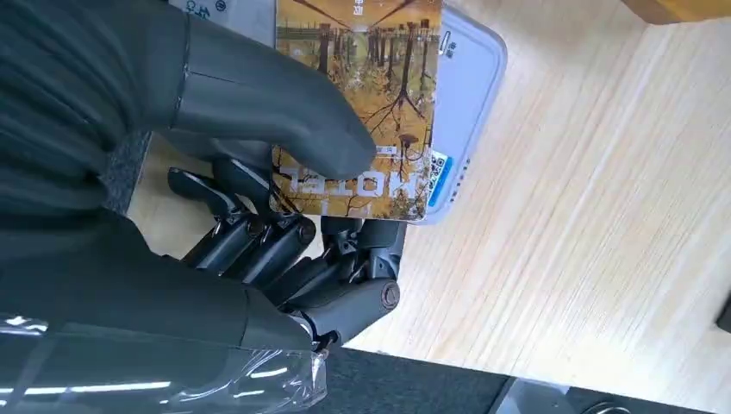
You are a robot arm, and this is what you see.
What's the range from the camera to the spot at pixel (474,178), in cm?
20.3
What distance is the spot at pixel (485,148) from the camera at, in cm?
20.0
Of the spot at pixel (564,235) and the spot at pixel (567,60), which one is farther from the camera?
spot at pixel (564,235)
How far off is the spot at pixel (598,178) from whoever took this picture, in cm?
22.9
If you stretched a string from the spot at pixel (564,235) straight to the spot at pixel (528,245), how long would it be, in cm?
2.7
